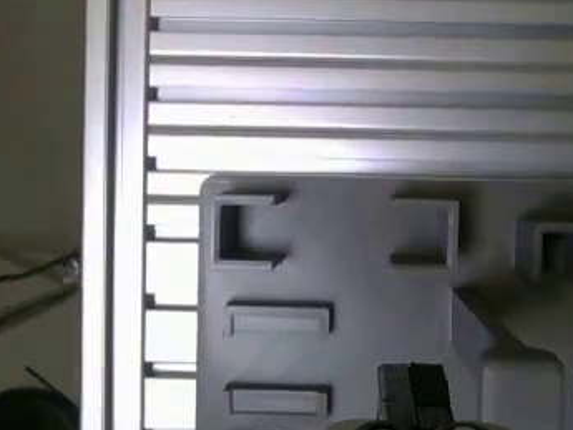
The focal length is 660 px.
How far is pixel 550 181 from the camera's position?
0.36m

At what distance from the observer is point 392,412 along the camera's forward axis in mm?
138

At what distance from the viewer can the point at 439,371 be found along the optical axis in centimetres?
16.1

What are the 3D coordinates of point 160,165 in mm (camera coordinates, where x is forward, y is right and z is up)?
(387, -72, 29)

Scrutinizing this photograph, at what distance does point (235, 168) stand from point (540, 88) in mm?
180

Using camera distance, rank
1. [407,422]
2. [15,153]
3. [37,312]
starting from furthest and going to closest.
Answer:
[15,153]
[37,312]
[407,422]

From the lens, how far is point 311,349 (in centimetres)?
37.3

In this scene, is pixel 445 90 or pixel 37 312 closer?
pixel 445 90

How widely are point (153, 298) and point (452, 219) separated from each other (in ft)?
0.59

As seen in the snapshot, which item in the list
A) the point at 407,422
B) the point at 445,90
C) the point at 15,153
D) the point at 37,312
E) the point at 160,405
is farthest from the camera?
the point at 15,153

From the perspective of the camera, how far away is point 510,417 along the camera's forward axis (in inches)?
9.04

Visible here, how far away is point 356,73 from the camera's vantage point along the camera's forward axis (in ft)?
1.21

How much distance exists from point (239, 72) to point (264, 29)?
0.03 metres

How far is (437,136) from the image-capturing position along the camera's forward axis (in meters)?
0.37

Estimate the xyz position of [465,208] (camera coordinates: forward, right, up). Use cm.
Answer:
(36.1, 10.1, 0.4)

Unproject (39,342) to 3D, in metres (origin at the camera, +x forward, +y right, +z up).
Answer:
(1.262, -0.450, -0.233)

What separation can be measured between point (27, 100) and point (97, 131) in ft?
3.08

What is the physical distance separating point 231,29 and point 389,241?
0.495 ft

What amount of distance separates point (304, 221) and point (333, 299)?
0.153 ft

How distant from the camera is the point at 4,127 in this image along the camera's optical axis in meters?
1.24

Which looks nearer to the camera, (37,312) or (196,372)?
(196,372)

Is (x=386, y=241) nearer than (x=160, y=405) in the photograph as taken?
Yes

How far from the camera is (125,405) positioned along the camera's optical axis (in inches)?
15.55
